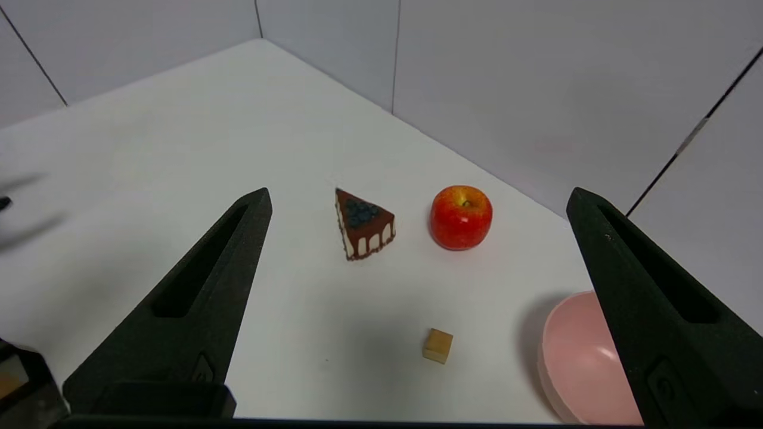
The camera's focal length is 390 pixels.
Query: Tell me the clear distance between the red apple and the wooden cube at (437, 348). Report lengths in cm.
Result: 11.2cm
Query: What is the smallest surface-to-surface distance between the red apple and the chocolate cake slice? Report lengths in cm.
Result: 4.4cm
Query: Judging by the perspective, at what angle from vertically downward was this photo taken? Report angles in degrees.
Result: 41 degrees
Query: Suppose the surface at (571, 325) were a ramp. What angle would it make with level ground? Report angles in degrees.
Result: 62 degrees
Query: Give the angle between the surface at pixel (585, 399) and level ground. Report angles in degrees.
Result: 2 degrees
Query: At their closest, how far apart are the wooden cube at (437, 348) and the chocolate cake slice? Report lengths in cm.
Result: 12.3cm
